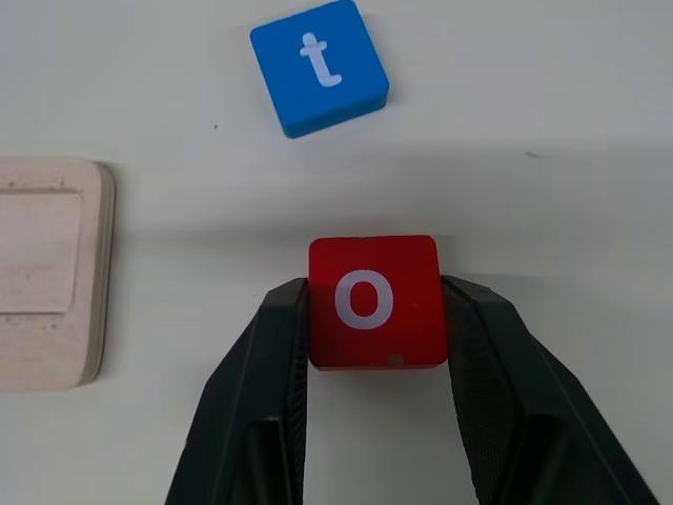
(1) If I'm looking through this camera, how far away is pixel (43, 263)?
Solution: 0.110 m.
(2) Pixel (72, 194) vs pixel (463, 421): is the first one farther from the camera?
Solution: Yes.
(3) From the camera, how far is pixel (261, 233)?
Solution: 0.114 m.
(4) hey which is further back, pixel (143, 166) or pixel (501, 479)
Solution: Pixel (143, 166).
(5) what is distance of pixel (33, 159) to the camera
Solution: 0.114 m.
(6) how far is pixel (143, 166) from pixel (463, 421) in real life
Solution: 0.105 m.
